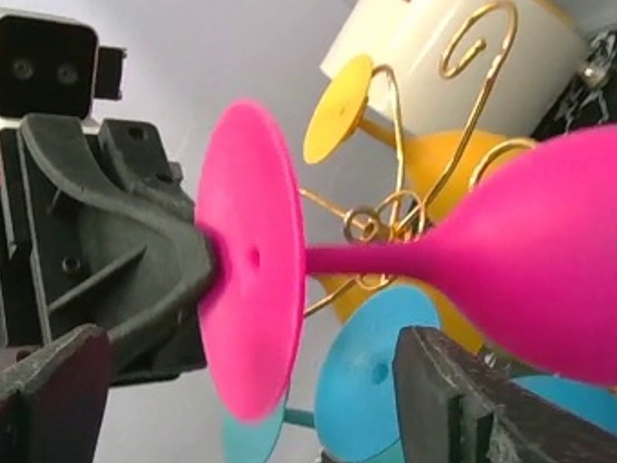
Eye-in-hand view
From the camera, how far is the disc near (x=249, y=197)? Reply in plain English. Answer: Around 6.5 inches.
